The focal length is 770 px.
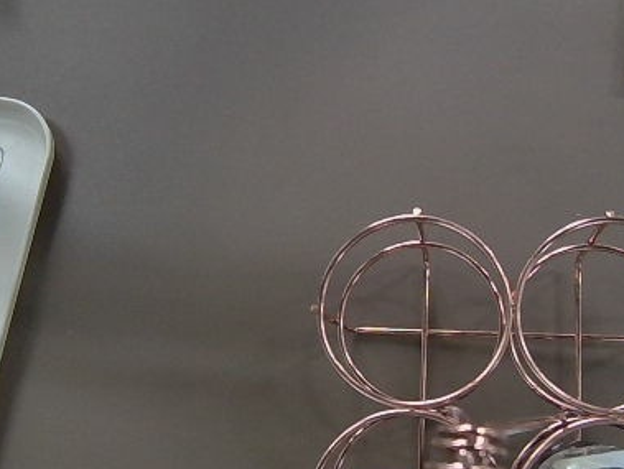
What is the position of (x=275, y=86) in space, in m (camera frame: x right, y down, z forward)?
(-0.022, -0.093, 0.494)

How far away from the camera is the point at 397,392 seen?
0.440 m

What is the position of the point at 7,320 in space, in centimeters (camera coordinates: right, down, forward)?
(-18.1, 5.2, 47.3)

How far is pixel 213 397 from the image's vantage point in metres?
0.453

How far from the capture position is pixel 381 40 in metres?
0.493

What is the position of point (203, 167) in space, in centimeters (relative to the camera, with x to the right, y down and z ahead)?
(-6.7, -4.2, 48.8)

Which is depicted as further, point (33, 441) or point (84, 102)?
point (84, 102)

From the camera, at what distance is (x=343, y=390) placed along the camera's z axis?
445 mm

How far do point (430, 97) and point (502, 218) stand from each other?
0.089 metres

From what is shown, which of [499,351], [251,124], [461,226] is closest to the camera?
[499,351]

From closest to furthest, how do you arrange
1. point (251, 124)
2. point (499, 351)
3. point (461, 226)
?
point (499, 351)
point (461, 226)
point (251, 124)

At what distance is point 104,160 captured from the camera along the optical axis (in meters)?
0.496

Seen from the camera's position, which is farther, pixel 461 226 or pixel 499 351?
pixel 461 226

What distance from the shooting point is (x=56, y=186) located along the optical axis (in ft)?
1.628

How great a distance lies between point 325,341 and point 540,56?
22.3 cm

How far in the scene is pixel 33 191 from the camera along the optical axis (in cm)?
49.4

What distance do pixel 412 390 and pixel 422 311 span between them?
1.85 inches

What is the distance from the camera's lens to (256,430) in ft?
1.462

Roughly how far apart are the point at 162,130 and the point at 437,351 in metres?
0.220

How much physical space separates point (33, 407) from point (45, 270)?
0.270 ft

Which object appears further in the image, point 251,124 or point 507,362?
point 251,124

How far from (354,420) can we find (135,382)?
0.433ft

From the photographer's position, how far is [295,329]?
0.456 metres
